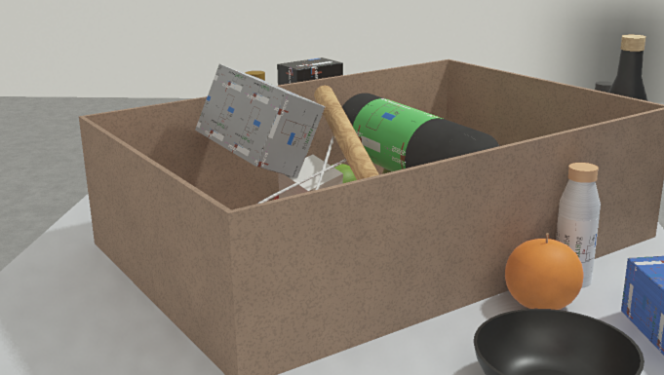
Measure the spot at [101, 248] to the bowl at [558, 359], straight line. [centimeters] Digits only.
57.0
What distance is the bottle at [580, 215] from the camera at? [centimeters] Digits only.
86.8
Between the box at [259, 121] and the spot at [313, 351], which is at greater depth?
box at [259, 121]
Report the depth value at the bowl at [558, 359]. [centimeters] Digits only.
74.5
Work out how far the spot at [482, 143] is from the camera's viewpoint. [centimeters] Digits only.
93.3
